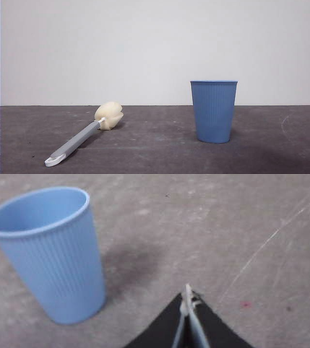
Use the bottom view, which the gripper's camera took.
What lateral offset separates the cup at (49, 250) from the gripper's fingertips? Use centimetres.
My estimate is 10.4cm to the left.
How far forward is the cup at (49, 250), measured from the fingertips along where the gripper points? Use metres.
0.111m.
